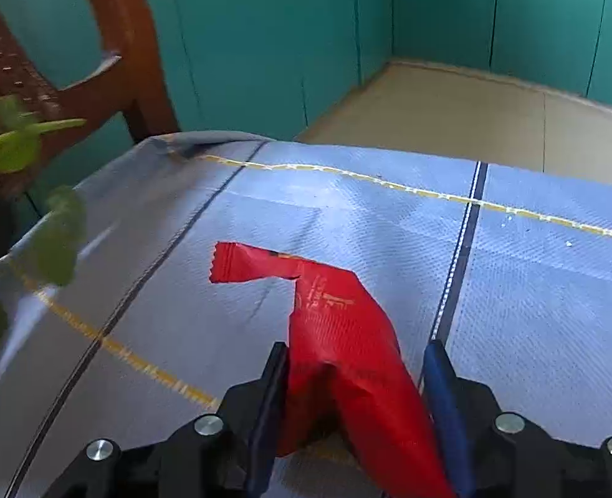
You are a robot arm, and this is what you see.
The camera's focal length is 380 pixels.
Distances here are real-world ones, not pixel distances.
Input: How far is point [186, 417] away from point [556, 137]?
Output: 50.7 inches
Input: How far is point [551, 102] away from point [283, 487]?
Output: 61.0 inches
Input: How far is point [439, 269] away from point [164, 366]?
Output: 5.4 inches
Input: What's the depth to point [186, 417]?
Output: 5.7 inches
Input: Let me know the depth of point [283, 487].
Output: 4.6 inches
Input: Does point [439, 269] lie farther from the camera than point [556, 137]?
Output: no
